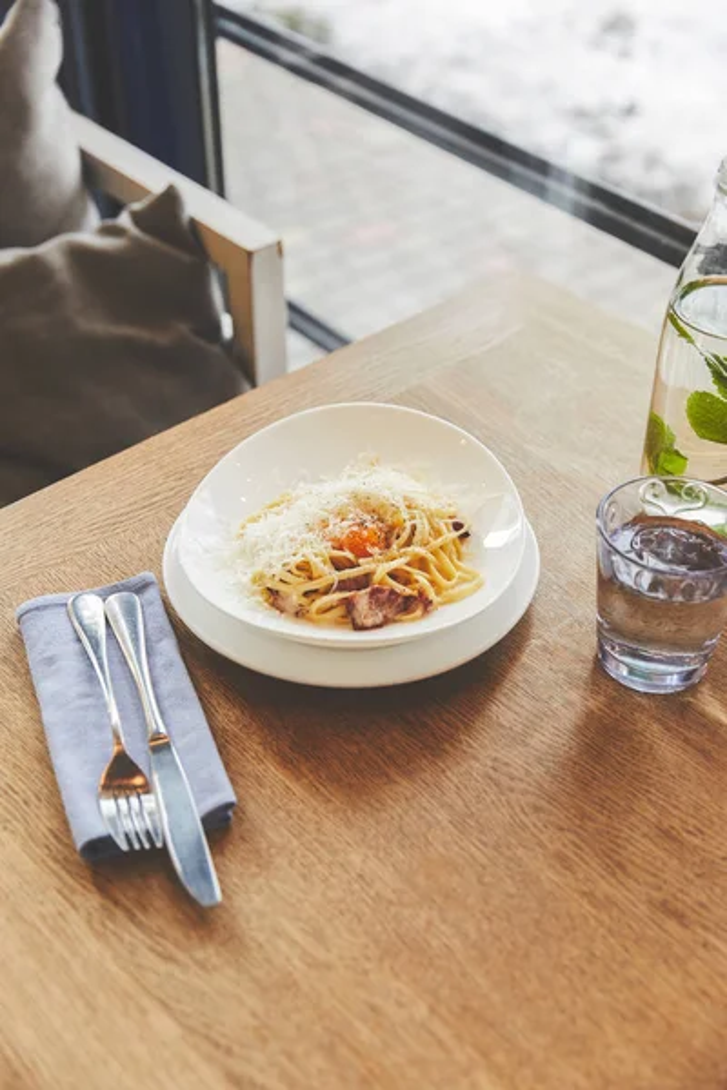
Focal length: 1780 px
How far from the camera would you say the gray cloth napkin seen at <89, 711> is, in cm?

Approximately 102.7 cm.

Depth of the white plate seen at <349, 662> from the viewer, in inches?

It's about 41.2 in away.

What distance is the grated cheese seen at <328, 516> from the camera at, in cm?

Approximately 109.5 cm.

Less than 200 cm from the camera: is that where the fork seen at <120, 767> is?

Yes.

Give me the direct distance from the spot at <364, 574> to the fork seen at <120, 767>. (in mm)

My estimate is 190 mm.

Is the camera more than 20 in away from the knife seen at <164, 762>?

Yes.

